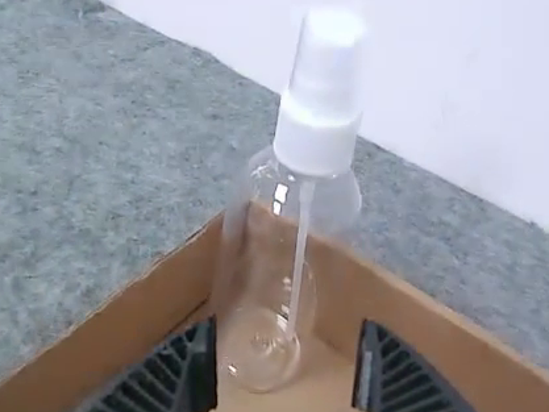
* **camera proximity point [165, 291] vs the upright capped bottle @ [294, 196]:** upright capped bottle @ [294, 196]
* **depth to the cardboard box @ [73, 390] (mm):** 212
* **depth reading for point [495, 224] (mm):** 338
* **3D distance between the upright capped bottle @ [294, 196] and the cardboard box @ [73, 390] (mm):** 106
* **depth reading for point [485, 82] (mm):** 323
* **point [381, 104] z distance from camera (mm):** 363
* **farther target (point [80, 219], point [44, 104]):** point [44, 104]
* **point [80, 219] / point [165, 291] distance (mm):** 79
